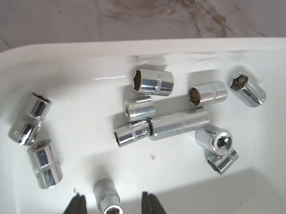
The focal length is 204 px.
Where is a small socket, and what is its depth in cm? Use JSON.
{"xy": [109, 202], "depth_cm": 13.3}
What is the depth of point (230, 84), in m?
0.17
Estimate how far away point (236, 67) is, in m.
0.16
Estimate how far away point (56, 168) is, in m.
0.14
